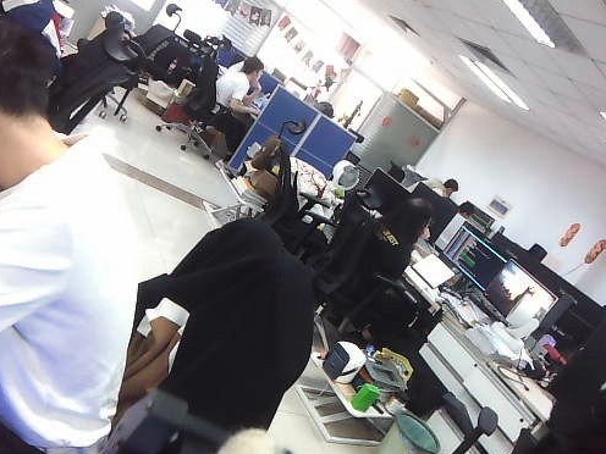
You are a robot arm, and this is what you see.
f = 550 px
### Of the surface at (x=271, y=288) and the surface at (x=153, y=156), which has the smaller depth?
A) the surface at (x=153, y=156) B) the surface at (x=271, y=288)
B

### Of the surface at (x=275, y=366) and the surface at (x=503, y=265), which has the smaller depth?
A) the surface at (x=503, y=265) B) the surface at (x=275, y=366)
B

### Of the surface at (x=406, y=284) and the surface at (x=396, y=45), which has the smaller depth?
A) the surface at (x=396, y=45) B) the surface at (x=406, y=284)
B

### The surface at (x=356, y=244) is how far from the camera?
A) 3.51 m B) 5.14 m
A

